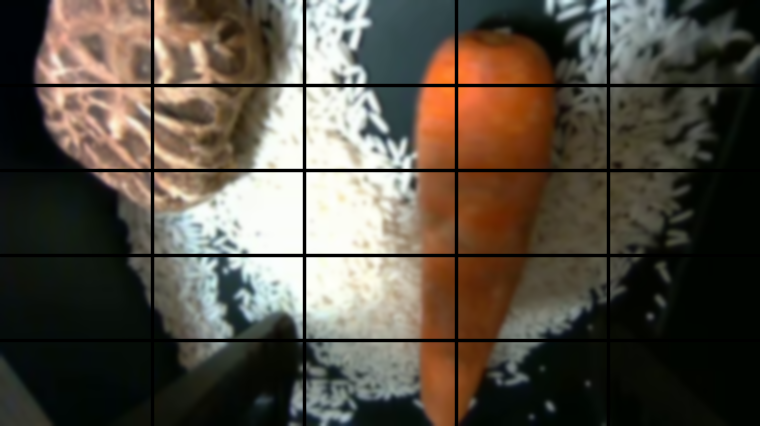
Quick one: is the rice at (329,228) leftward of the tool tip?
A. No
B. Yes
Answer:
B
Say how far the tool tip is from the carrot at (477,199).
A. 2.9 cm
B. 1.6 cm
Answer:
A
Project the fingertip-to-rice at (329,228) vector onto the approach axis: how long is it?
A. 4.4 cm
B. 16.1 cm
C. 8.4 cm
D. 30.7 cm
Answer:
A
